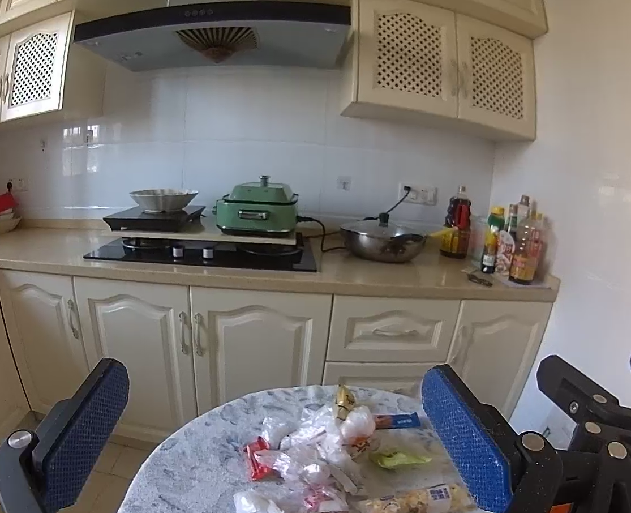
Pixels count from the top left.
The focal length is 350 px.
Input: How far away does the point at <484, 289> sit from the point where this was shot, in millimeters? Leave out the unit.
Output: 1011
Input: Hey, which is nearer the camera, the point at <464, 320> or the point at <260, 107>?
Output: point at <464, 320>
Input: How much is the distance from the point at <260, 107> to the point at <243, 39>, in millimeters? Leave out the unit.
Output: 334
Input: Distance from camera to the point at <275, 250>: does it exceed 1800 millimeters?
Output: no
